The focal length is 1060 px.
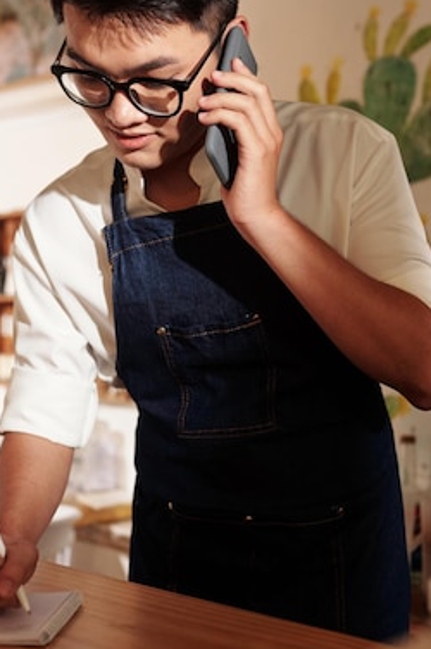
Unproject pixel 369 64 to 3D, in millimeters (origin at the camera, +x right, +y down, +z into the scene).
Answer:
(462, -778, 3182)

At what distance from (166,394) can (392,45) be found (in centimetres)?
181

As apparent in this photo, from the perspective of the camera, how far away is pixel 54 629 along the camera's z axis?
3.86 ft

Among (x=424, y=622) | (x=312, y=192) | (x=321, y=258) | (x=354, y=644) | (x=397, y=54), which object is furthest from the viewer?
(x=397, y=54)

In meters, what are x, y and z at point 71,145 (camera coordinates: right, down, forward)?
(-0.60, -0.75, 4.44)

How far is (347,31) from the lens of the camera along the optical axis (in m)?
3.25

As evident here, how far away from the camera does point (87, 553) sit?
154 inches

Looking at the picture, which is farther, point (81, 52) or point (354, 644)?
point (81, 52)

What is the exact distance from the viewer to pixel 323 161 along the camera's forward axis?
1.63 metres

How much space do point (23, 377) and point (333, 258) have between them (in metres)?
0.59

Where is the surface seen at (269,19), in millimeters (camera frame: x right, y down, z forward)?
(179, -1004, 3498)

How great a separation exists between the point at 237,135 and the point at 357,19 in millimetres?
2060

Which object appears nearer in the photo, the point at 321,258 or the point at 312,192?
the point at 321,258

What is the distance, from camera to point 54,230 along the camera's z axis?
5.90 ft

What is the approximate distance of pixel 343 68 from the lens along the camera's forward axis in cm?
327

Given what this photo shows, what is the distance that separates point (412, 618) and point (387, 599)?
1.10 m

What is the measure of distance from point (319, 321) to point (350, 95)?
2041 millimetres

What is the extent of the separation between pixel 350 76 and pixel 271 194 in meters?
2.04

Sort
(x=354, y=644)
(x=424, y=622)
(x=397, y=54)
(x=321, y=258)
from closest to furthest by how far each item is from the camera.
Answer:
(x=354, y=644)
(x=321, y=258)
(x=424, y=622)
(x=397, y=54)

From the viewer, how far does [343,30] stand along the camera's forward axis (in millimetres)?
3266

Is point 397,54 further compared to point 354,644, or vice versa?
point 397,54

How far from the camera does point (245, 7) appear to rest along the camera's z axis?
3.58 meters

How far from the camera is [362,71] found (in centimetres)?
321
